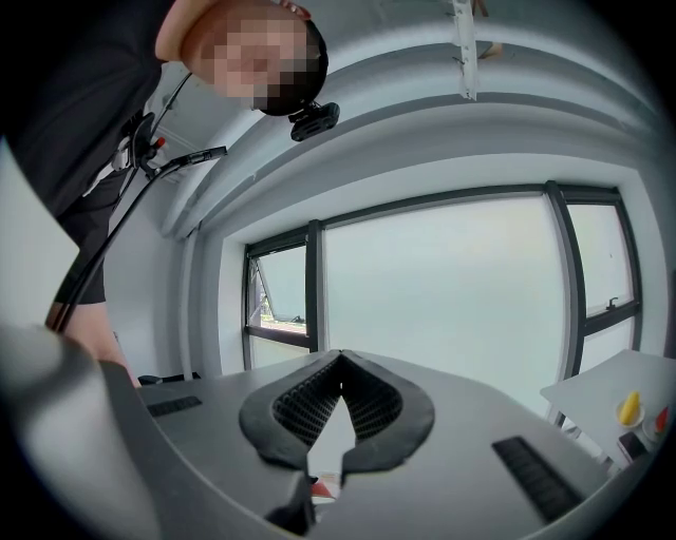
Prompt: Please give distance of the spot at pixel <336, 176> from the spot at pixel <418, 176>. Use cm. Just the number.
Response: 42.6

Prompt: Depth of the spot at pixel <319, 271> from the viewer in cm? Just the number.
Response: 109.4

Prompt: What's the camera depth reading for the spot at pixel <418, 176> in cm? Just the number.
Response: 67.8

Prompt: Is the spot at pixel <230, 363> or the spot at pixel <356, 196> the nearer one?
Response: spot at pixel <356, 196>

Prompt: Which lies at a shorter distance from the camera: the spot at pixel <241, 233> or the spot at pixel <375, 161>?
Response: spot at pixel <375, 161>

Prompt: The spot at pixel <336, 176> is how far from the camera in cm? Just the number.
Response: 78.8

